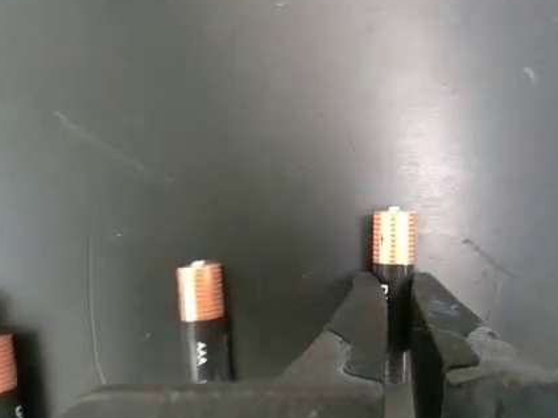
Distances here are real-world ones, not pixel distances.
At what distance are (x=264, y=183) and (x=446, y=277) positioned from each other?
54mm

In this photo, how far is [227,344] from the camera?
4.37 inches

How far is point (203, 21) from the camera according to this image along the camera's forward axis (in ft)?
0.392

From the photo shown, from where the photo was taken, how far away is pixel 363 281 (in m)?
0.098

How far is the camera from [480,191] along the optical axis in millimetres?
109

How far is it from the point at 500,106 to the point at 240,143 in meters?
0.071

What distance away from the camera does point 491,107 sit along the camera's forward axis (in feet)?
0.363

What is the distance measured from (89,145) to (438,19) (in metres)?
0.100

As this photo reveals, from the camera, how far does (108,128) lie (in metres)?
0.119

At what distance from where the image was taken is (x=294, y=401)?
0.113 ft

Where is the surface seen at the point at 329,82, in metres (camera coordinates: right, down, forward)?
(0.014, -0.034, 0.115)

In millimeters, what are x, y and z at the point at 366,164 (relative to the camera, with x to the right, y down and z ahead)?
(23, -12, 113)

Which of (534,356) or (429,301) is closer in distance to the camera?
(429,301)

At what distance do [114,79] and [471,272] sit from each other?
4.24 inches

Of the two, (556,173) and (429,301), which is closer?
(429,301)

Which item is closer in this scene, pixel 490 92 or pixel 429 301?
pixel 429 301

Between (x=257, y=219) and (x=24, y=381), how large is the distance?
72 millimetres

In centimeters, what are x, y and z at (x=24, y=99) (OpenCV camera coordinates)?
(-6.6, -2.8, 12.2)

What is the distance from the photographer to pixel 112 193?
0.388 feet

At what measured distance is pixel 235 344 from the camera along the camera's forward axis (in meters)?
0.113

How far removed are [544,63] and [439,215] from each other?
0.170 feet
